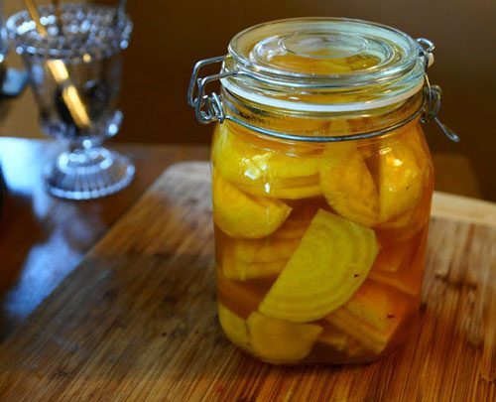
Input: Say the depth of the glass jar lid @ column 320, row 73. In cm, please. Just the number.
Output: 49.2
Input: Which sits in front relative to the camera, the yellow beet slice @ column 321, row 270 or the glass goblet @ column 90, row 82?
Output: yellow beet slice
Input: Given the metal wire clamp @ column 217, row 111 and point column 153, row 235, return the one closer to the camera.
Output: metal wire clamp @ column 217, row 111
Input: Estimate the depth separation of point column 103, row 101 relative to point column 335, row 81. In cm, please. Just the number.
Output: 24.8
Input: What's the depth of point column 128, row 215 in this frame? In cm, please. Just the number.
Output: 68.6
Input: The yellow beet slice @ column 321, row 270 and the metal wire clamp @ column 217, row 111: distance? In cm, please. Just the number.
Output: 9.2
Input: Give the 3D distance separating the glass jar lid @ column 320, row 73 and the glass goblet @ column 90, row 82. In cm, please. Just the number.
Output: 26.3
